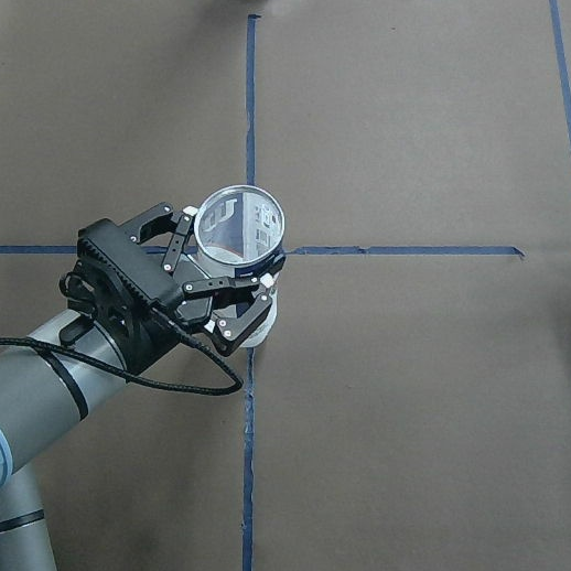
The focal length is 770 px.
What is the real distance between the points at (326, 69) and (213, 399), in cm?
45.8
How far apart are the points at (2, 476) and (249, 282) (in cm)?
25.0
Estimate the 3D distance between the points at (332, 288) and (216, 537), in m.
0.305
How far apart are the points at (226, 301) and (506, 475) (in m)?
0.367
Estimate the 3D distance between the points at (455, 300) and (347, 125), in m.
0.263
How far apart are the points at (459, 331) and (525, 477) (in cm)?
17.4
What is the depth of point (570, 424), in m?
0.825
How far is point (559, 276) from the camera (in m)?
0.890
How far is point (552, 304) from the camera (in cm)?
87.8
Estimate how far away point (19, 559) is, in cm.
60.4
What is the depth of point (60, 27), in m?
1.018
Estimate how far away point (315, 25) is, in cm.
101.9
